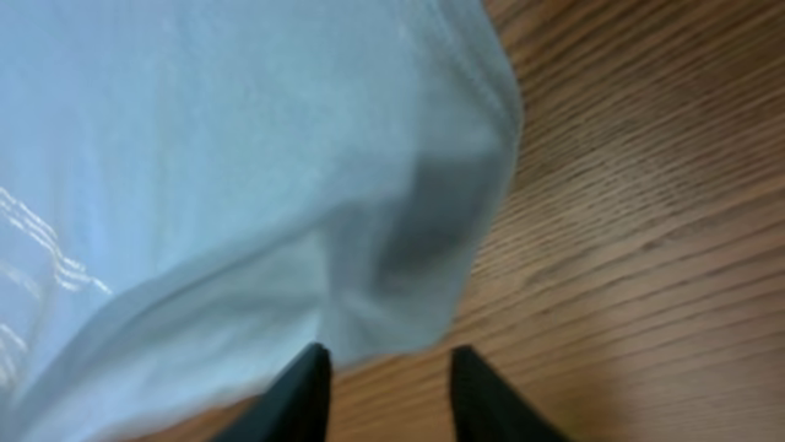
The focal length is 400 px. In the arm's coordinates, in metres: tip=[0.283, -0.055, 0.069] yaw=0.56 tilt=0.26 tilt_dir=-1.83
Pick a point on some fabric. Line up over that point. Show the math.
Fabric: pixel (258, 145)
Where the gripper would land: (427, 202)
Error right in the picture ~ -0.070 m
Error up in the picture ~ 0.016 m
Picture right, in the arm's axes = (cos(yaw), sin(yaw)) = (cos(0.56), sin(0.56)) = (0.847, 0.531)
Picture up, in the arm's axes = (-sin(yaw), cos(yaw)) = (-0.531, 0.847)
Move = error right * picture right + error up * picture up = -0.070 * (0.847, 0.531) + 0.016 * (-0.531, 0.847) = (-0.068, -0.024) m
New position = tip + move = (0.283, -0.055) + (-0.068, -0.024) = (0.215, -0.079) m
Distance to move = sqrt((-0.068)**2 + (-0.024)**2) = 0.072 m
Lined up already (within 0.02 m)? 0.072 >= 0.02, so no
